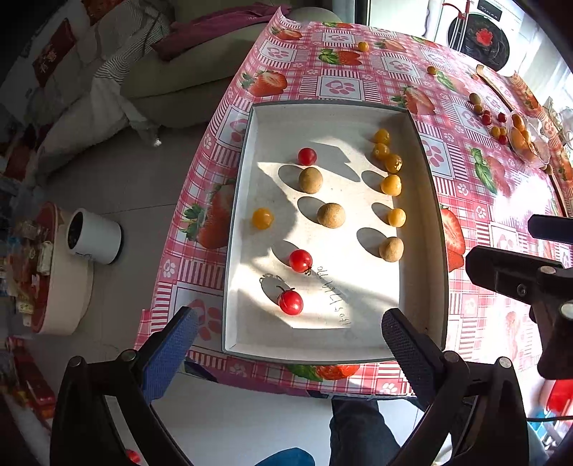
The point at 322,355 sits 182 millimetres from the camera.
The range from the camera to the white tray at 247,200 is 244 millimetres.
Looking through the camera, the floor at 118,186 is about 1026 millimetres away.
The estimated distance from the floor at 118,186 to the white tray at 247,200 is 1302 millimetres.
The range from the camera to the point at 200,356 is 207 millimetres.
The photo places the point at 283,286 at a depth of 215 millimetres.
